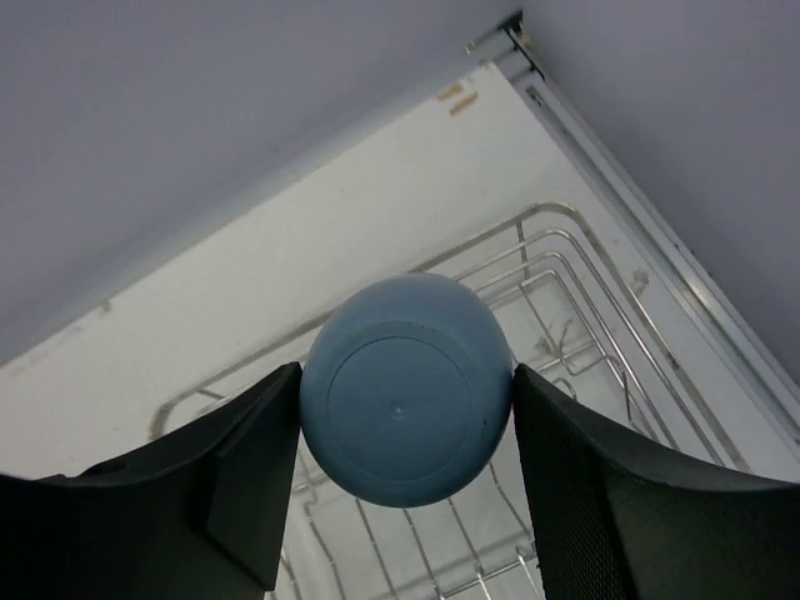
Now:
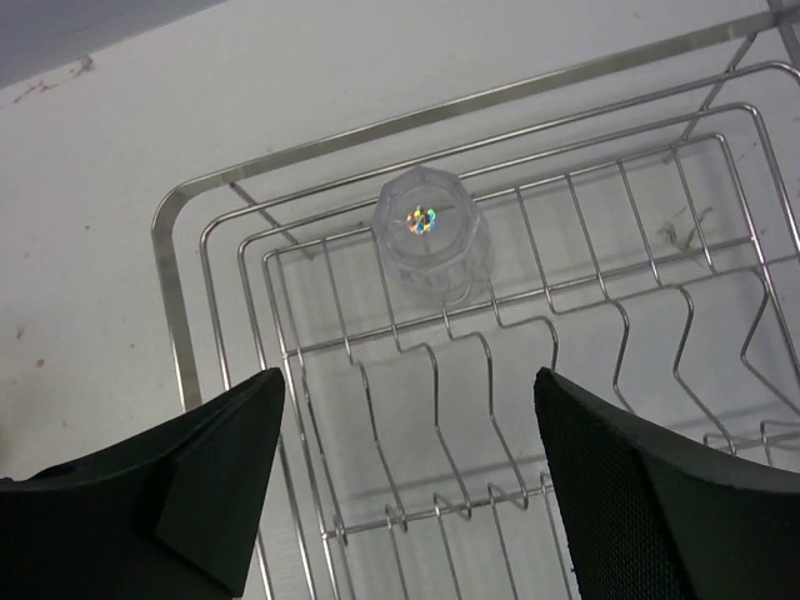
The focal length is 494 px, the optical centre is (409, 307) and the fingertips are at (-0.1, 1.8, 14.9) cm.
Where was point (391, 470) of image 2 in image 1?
[344, 592]
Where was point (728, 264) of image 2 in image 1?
[592, 359]
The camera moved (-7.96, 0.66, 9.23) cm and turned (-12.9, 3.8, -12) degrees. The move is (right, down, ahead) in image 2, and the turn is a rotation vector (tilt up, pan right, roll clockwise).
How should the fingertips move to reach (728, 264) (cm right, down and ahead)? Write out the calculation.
Match in image 1: (592, 359)
Lens distortion: small
Without the rotation = (592, 359) rotated by (12.9, -3.8, 12) degrees = (552, 281)
Parallax in x = 552 - 728 = -176 px
Pixels from centre = 552 - 409 = 143 px
Depth = (focal length * move right - pixels from centre * move ahead) / parallax = (494 * (-7.96) - 143 * 9.23) / (-176) = (-3932.24 - 1319.89) / (-176) = -5252.13 / (-176) = 29.8 cm
Right of the camera ~ 19.5 cm
Down from the camera ~ -2.7 cm
Offset = (right, down, depth) - fingertips = (19.5, -2.7, 29.8) - (-0.1, 1.8, 14.9) = (19.6, -4.5, 14.9) cm
Would closing now pinch that exact spot? no
